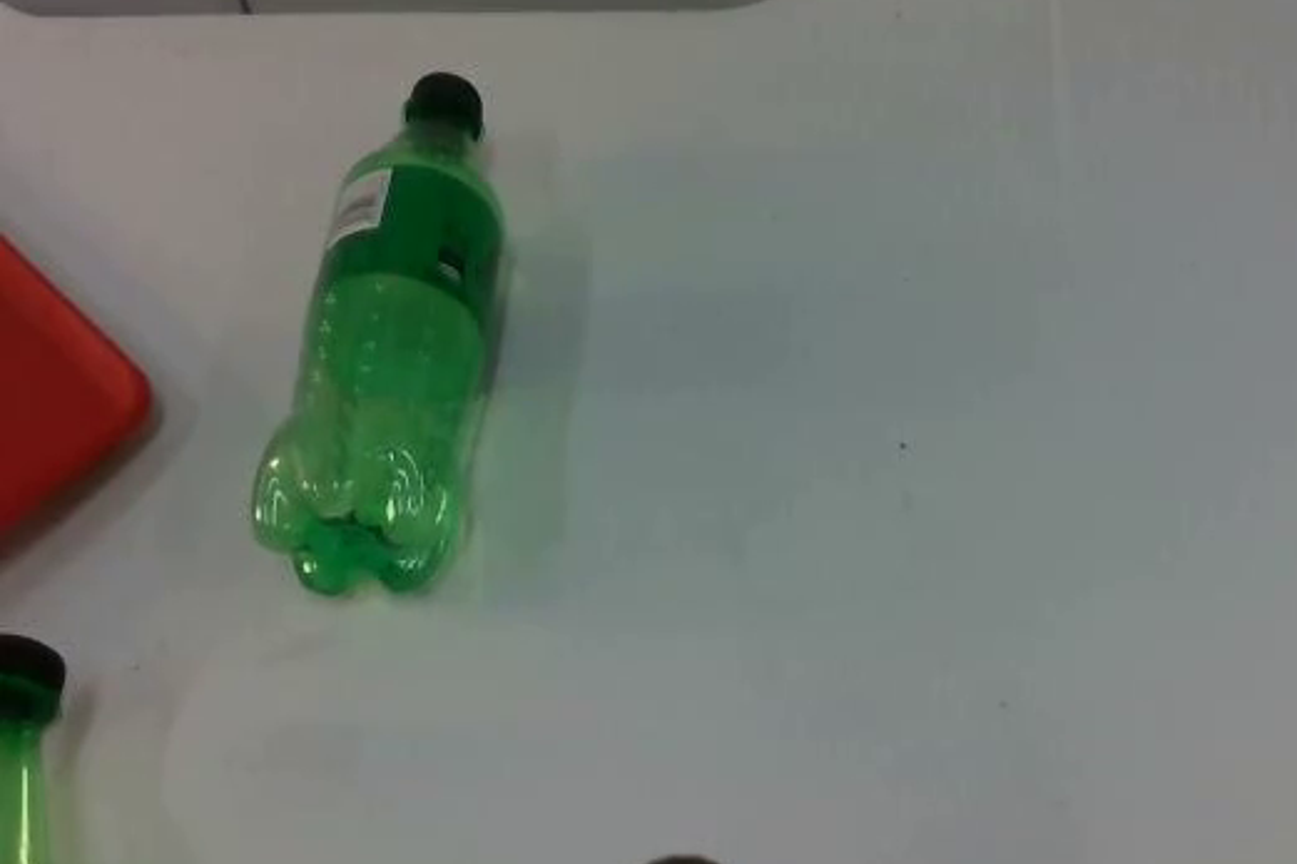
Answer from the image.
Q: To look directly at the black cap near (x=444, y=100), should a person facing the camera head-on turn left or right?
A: right
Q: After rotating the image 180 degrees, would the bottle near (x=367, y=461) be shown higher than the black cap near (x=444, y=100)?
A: yes
